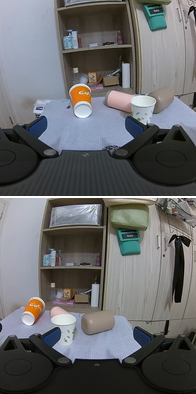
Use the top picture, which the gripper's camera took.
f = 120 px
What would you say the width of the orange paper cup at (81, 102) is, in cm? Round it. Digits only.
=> 7
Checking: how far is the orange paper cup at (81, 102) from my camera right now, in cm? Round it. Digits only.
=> 38
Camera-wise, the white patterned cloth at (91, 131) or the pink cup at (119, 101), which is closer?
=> white patterned cloth
